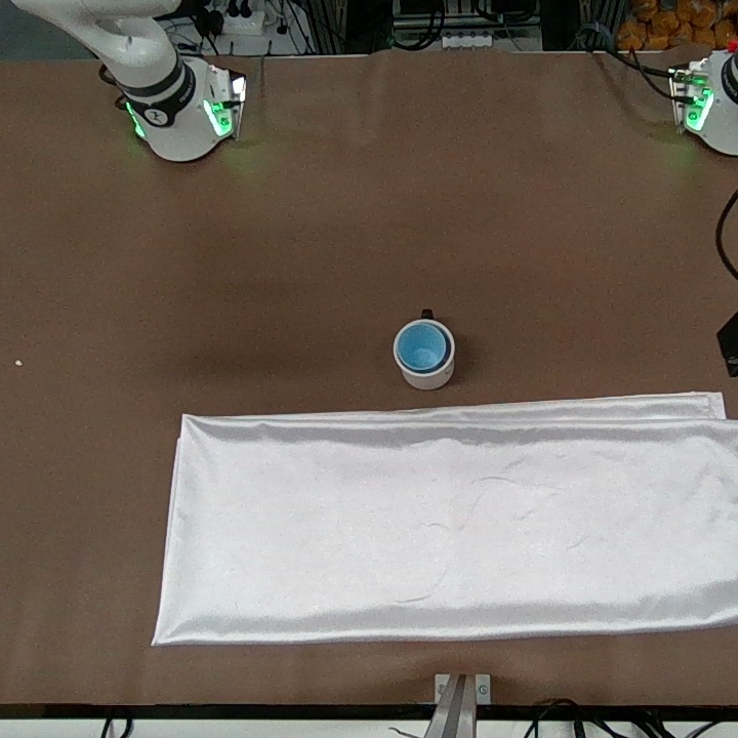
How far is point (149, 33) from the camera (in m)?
1.058
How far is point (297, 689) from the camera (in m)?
0.965
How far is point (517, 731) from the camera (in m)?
0.949
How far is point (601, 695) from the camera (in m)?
0.950
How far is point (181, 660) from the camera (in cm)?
97.8
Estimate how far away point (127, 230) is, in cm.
123.4
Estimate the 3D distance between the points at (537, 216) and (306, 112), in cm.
49.9
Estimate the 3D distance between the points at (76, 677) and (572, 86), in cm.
130.7
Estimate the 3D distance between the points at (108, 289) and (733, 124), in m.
1.139
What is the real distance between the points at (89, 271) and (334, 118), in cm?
53.1
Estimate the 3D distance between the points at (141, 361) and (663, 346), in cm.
88.0
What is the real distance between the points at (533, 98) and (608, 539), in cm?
82.5
